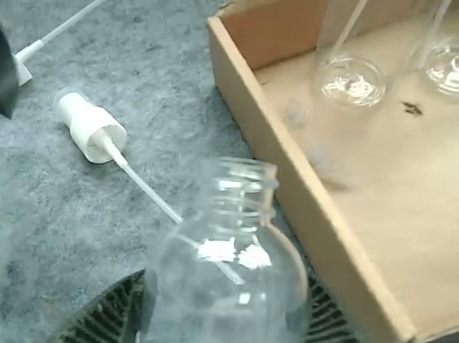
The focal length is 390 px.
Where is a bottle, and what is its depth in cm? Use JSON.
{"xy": [224, 315], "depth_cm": 9.5}
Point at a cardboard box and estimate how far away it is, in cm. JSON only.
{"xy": [379, 240], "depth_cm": 16.6}
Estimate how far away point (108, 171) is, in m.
0.195
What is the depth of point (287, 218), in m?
0.167
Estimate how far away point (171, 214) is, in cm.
18.1
